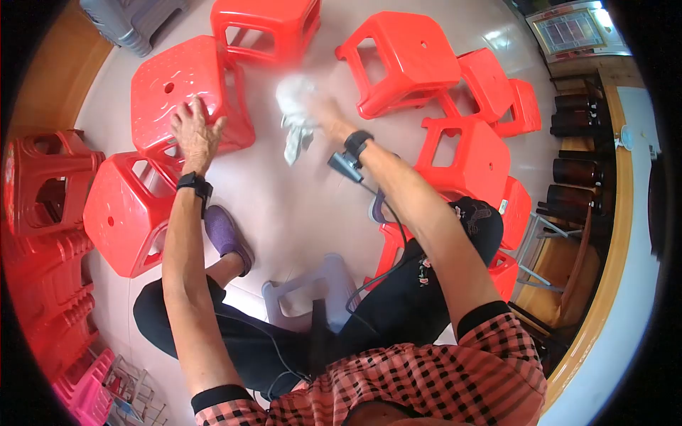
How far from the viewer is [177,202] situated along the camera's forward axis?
0.885ft

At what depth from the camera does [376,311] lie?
39.2 cm

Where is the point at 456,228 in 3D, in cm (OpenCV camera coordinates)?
(15.7, 3.2, 24.5)

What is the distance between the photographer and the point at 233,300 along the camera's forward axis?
95.7 centimetres

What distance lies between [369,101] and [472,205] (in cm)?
49.8

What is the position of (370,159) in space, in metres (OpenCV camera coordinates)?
(0.058, -0.070, 0.343)

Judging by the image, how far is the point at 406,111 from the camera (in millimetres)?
771

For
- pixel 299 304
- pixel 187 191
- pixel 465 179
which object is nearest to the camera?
pixel 187 191

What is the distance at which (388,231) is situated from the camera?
74.6cm

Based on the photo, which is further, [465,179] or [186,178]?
[465,179]

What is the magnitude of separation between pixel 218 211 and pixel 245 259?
0.186 metres

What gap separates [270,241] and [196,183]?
17.58 inches

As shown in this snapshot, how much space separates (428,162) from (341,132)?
45.5 centimetres

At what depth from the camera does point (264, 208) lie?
702 mm

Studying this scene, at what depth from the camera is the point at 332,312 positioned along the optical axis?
501 mm

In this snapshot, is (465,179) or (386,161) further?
(465,179)

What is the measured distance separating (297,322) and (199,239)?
36.1 centimetres

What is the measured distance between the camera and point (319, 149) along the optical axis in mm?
708

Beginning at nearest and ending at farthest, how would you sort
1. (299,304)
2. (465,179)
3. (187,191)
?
(187,191) → (465,179) → (299,304)

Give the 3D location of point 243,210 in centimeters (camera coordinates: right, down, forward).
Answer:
(-29.8, 2.4, 68.0)

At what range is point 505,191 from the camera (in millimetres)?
641

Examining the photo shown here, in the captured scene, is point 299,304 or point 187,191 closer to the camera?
point 187,191

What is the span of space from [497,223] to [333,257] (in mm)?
538
